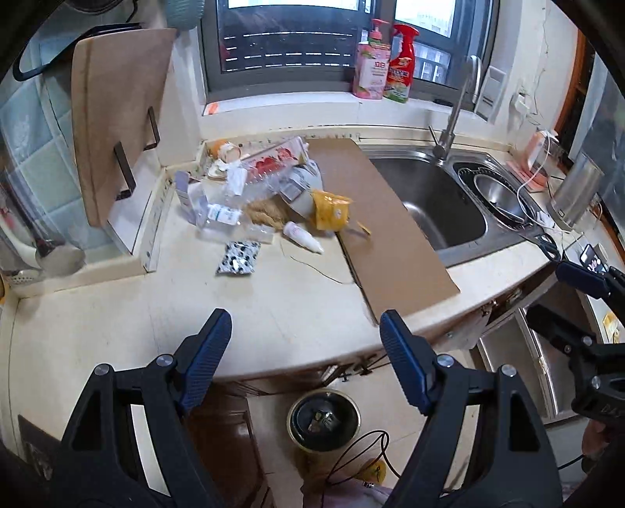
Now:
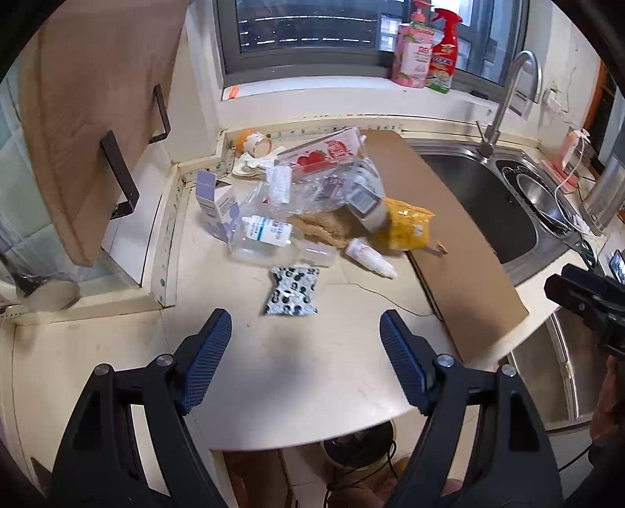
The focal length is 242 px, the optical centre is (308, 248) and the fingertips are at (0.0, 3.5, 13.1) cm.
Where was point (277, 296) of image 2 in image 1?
[226, 260]
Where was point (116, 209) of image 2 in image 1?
[119, 194]
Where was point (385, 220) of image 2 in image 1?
[312, 207]
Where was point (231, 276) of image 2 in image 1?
[197, 250]
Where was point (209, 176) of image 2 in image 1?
[184, 174]
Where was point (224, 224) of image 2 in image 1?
[194, 210]
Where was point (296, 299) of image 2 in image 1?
[240, 262]
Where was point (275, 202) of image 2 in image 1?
[231, 194]
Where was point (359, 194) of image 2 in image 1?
[290, 186]
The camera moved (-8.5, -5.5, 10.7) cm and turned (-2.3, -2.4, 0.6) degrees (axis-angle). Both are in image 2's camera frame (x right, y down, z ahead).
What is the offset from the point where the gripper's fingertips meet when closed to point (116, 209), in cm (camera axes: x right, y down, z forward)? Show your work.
Match in image 1: (119, 194)
Lens distortion: too large to triangulate
Estimated depth ~ 21.1 cm
Right of the camera ~ -22.2 cm
Down from the camera ~ -4.6 cm
Offset = (right, down, depth) - fingertips = (-22.2, -4.6, 21.1) - (0.0, 3.5, 13.1) = (-22.2, -8.1, 8.0) cm
Would closing now pinch that exact spot? no
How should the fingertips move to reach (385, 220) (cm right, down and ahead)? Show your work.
Match in image 1: (312, 207)
Lens distortion: small
With the camera's turn undone = (312, 207) rotated by (2.3, 2.4, -0.6) degrees = (322, 197)
Disparity in x = 322 - 385 = -63 px
Pixels from centre = 322 - 308 = 14 px
Depth = (focal length * move right - pixels from centre * move ahead) / disparity = (242 * (-8.5) - 14 * 10.7) / (-63) = (-2057 - 149.8) / (-63) = -2206.8 / (-63) = 35.0 cm
Right of the camera ~ 11.6 cm
Down from the camera ~ -4.2 cm
Offset = (right, down, depth) - fingertips = (11.6, -4.2, 35.0) - (0.0, 3.5, 13.1) = (11.6, -7.7, 21.9) cm
Would closing now pinch that exact spot? no
